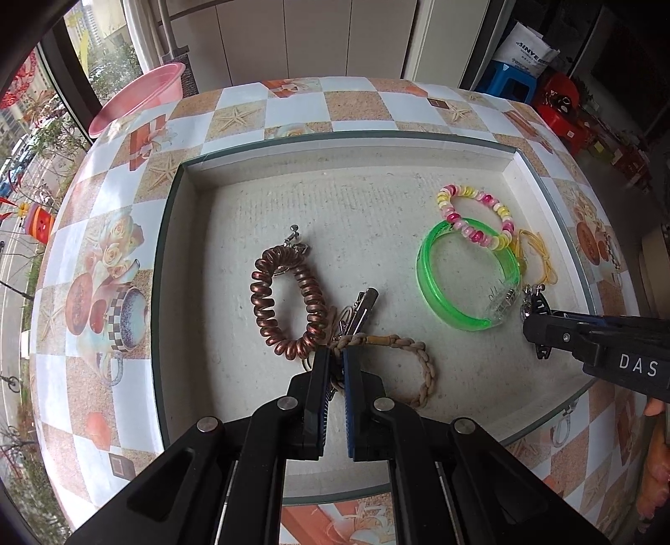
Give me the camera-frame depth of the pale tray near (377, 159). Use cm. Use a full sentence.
The range from the camera to the pale tray near (377, 159) is 18.3 centimetres.
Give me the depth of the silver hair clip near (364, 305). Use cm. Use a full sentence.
The range from the camera to the silver hair clip near (364, 305) is 14.1 centimetres.
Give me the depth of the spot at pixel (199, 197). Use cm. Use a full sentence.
The range from the camera to the spot at pixel (199, 197) is 17.2 centimetres.
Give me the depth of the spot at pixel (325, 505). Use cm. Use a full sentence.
The range from the camera to the spot at pixel (325, 505) is 11.2 centimetres.
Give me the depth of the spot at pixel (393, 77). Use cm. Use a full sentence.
The range from the camera to the spot at pixel (393, 77) is 100.8 centimetres.
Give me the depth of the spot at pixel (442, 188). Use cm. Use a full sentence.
The range from the camera to the spot at pixel (442, 188) is 18.5 centimetres.
